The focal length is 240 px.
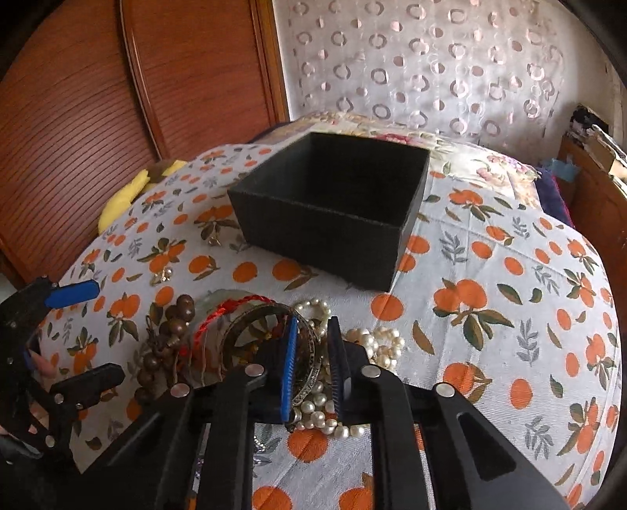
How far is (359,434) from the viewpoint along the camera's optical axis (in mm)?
99

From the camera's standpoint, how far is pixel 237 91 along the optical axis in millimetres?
896

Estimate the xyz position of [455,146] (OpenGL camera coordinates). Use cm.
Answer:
(69.8, 57.3, -92.0)

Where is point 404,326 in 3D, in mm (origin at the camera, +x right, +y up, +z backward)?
(58, -39, -140)

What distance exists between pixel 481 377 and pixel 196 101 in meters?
1.127

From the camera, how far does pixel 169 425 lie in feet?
0.159

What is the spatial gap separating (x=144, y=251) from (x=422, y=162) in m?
0.299

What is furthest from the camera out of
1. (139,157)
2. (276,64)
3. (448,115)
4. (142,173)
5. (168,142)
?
(276,64)

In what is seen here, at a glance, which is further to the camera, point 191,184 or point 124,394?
point 191,184

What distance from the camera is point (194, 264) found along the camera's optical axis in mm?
198

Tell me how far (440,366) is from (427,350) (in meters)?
0.013

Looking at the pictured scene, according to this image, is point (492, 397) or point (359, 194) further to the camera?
point (359, 194)

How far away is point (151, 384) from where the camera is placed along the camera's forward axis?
0.387 ft

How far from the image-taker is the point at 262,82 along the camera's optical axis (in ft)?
3.277

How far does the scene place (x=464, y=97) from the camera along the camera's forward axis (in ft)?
4.009

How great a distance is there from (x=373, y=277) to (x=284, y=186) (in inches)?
4.97

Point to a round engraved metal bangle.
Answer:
(308, 353)

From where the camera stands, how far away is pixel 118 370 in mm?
96
